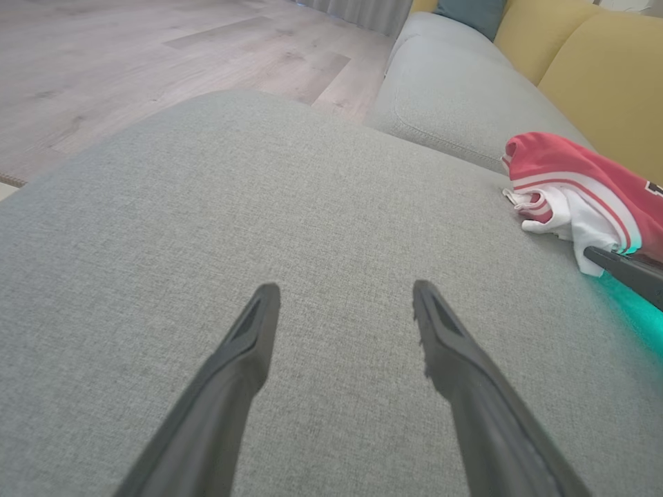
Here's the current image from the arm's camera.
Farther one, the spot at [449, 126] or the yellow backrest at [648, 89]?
yellow backrest at [648, 89]
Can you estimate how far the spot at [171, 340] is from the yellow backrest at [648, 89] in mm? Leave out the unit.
1135
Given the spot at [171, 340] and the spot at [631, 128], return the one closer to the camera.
spot at [171, 340]
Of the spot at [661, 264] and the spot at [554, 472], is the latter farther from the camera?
no
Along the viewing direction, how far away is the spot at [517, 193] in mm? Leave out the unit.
362
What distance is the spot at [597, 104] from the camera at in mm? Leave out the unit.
948
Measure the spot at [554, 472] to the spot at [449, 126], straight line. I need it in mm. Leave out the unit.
651
